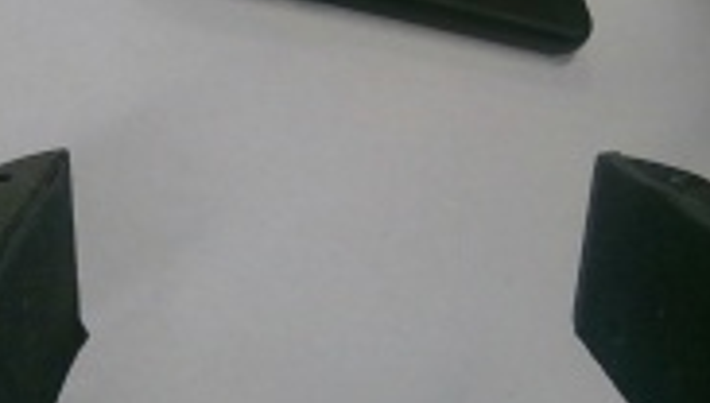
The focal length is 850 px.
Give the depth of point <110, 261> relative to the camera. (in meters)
It's about 0.160 m away.

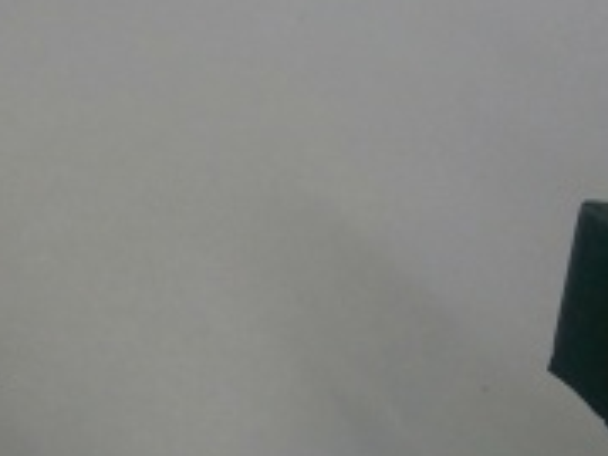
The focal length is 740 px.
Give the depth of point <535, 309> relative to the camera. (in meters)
It's about 0.187 m away.

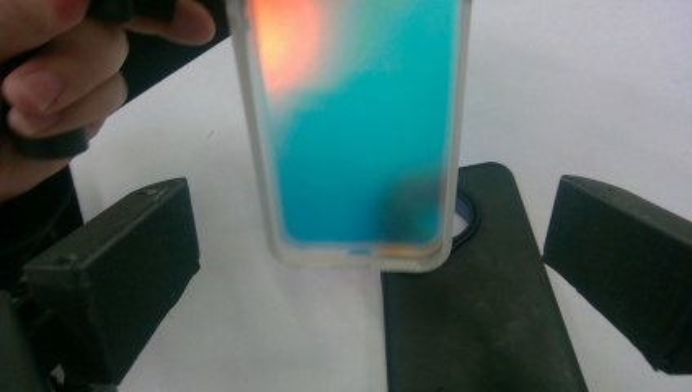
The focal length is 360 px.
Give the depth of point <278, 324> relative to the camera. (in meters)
It's about 0.193 m away.

